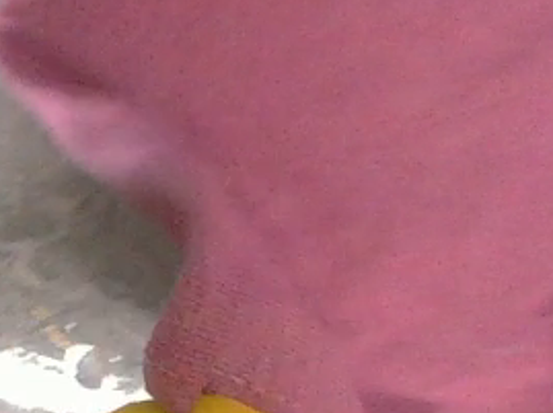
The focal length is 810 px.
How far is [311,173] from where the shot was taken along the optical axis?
126mm

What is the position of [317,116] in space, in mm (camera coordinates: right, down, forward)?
(6, -14, 123)

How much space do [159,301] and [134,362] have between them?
11 mm

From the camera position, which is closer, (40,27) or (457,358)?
(40,27)

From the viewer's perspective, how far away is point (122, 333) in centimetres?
12.3

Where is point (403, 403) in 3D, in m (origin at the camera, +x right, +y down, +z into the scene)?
(0.021, 0.033, 0.142)

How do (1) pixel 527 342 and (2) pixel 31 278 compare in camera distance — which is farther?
(1) pixel 527 342

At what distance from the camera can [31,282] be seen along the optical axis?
0.115 metres

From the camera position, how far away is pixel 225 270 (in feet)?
0.369

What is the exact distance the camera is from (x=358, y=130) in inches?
4.96

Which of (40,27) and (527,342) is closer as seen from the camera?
(40,27)

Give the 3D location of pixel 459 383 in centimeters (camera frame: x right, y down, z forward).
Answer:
(3.0, 3.0, 14.5)

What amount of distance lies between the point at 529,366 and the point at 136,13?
3.60 inches

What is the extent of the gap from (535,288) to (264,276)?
52 mm

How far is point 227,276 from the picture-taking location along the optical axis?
112mm

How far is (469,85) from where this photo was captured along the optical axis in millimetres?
130

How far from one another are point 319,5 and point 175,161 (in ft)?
0.102

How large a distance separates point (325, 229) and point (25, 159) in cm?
4.8

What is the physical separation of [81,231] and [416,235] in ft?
0.177

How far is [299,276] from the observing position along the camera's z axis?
129 mm

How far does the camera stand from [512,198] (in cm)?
13.9
